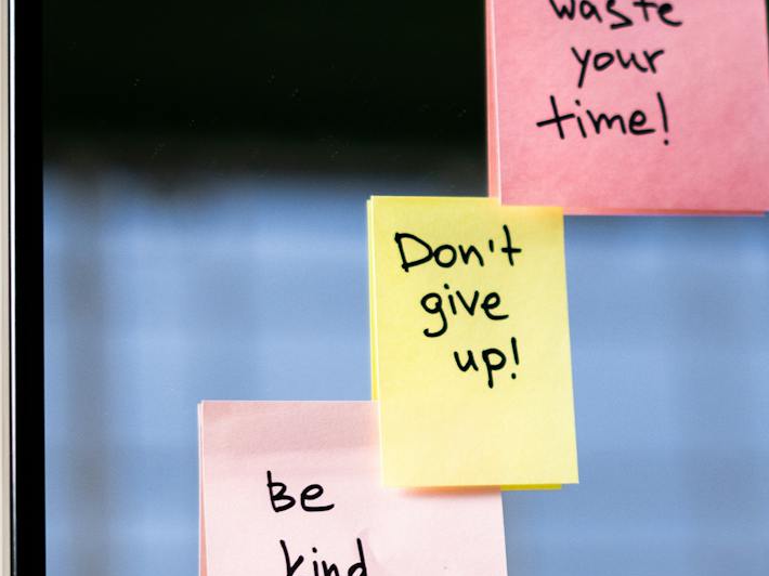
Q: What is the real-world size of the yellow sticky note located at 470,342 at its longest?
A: 7.2 centimeters
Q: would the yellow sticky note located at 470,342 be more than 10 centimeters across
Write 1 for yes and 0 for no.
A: 0
